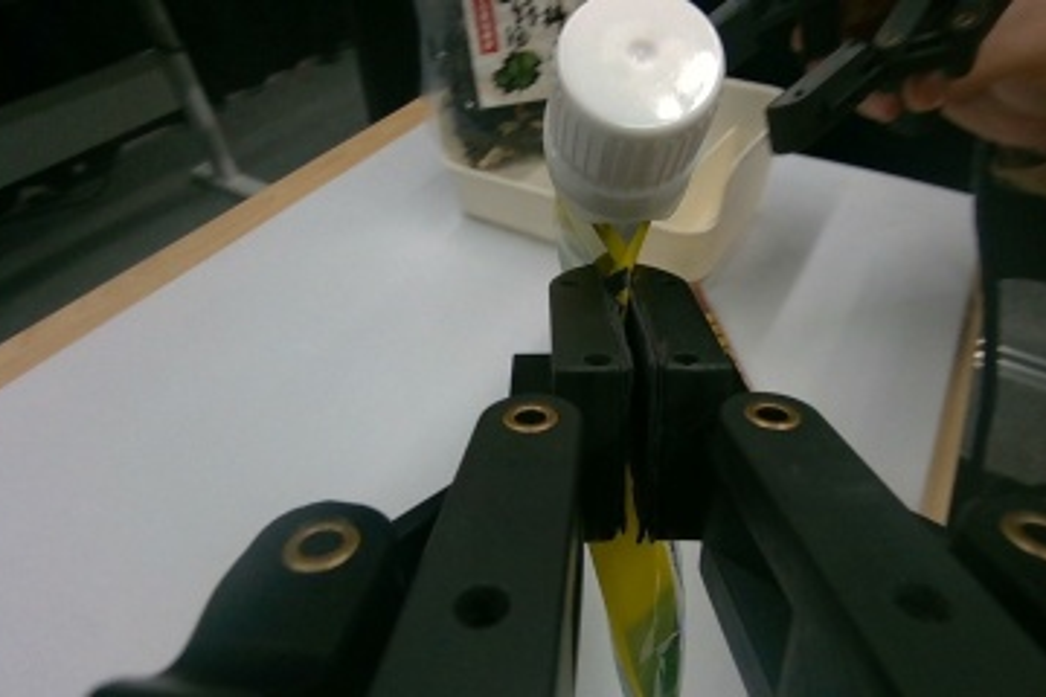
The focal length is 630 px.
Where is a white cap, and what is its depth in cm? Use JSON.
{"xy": [637, 50], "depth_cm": 9.2}
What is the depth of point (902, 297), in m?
0.43
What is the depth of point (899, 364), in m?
0.39
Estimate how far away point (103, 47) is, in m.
1.75
